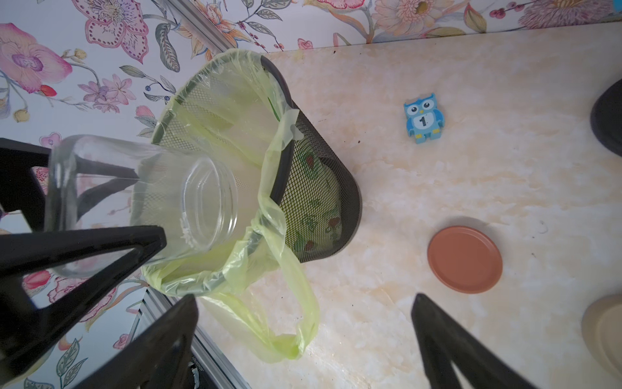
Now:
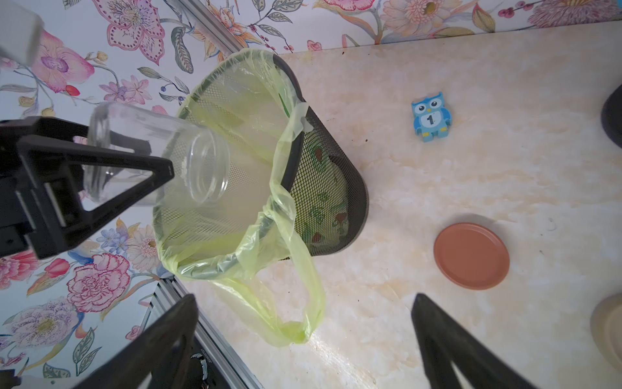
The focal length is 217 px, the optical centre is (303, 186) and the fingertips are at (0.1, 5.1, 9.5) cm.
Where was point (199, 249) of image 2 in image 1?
[184, 262]
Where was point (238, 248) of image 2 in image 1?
[225, 266]
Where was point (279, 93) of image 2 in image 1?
[268, 96]
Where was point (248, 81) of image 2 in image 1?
[235, 83]
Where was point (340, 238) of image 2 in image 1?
[333, 242]
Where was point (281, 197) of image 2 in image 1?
[270, 211]
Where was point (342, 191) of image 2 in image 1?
[334, 196]
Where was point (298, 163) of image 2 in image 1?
[288, 173]
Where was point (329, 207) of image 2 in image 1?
[322, 213]
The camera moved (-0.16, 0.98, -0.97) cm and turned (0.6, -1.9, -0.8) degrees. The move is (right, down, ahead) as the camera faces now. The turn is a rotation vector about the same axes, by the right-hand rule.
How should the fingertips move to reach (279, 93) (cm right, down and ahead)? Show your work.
Same point in image 1: (268, 96)
Lens distortion: small
Without the rotation = (268, 96) rotated by (-0.6, 1.9, 0.8) degrees = (277, 99)
Disparity in y = 99 - 93 = 6 px, too small to triangulate
Estimated depth ≈ 23.1 cm
Right of the camera ≈ -2.6 cm
Down from the camera ≈ -9.2 cm
From the fingertips = (right, down, depth) - fingertips = (-2.6, -9.2, 23.1) - (0.1, 5.1, 9.5) = (-2.7, -14.3, 13.6) cm
If I closed now, would that point be between the fingertips? no
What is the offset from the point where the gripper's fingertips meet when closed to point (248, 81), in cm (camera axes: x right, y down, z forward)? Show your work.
Same point in image 1: (235, 83)
Lens distortion: small
Without the rotation = (235, 83) rotated by (-0.6, 1.9, 0.8) degrees = (245, 86)
Disparity in y = 86 - 81 = 5 px, too small to triangulate
Estimated depth ≈ 26.8 cm
Right of the camera ≈ -6.8 cm
Down from the camera ≈ -12.1 cm
From the fingertips = (right, down, depth) - fingertips = (-6.8, -12.1, 26.8) - (0.1, 5.1, 9.5) = (-6.9, -17.2, 17.3) cm
If I closed now, would that point be between the fingertips? no
